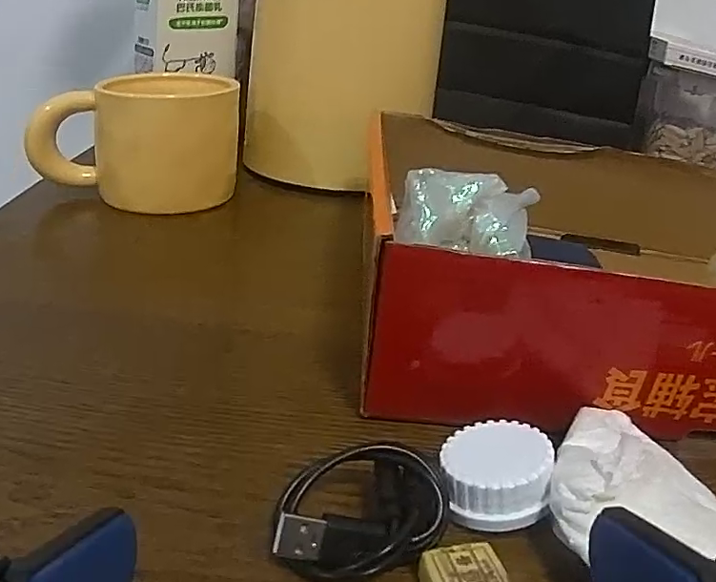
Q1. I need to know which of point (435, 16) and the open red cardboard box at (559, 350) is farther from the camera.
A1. Point (435, 16) is more distant.

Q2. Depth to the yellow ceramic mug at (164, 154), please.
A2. Close to 41.8 cm.

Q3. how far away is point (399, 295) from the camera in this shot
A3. Roughly 23.6 cm.

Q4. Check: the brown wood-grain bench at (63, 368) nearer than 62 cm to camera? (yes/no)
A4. Yes

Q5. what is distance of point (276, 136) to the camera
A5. Point (276, 136) sits about 49.3 cm away.

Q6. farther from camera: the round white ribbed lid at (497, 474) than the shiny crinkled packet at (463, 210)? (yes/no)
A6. No

